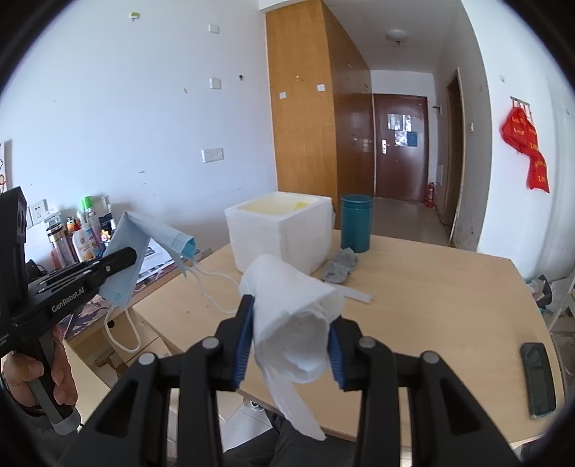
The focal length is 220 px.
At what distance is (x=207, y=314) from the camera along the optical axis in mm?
402

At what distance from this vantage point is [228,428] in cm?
70.8

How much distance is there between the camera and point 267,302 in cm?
10.3

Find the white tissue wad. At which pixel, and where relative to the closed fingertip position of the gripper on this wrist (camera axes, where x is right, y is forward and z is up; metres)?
(294, 315), offset (0.002, -0.036, 0.005)

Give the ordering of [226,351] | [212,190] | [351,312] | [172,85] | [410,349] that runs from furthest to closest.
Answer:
[212,190] → [172,85] → [351,312] → [410,349] → [226,351]

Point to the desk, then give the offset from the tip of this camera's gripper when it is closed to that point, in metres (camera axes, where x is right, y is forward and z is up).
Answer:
(430, 297), offset (0.297, 0.252, -0.075)

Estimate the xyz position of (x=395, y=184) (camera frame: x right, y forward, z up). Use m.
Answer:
(2.037, 3.719, 1.150)

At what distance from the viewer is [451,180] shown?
2.256 metres

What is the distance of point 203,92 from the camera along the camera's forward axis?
110.4cm

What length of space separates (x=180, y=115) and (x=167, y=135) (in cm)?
16.2

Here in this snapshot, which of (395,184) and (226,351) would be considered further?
(395,184)

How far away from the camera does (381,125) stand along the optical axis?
3.365 metres

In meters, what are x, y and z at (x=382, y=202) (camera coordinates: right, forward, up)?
(1.701, 3.665, 0.762)

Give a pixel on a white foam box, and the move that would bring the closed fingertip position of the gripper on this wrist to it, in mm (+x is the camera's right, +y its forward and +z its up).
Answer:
[287,232], offset (-2, 268, 58)

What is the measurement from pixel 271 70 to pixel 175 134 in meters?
1.203

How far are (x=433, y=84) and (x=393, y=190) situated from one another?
2.330m

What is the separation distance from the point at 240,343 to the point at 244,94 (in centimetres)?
184.6

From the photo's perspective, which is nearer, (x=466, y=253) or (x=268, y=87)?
(x=466, y=253)

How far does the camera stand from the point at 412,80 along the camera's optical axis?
8.740ft

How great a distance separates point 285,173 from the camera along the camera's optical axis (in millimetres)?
1984

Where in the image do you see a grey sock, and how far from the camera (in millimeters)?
(339, 268), 477 millimeters
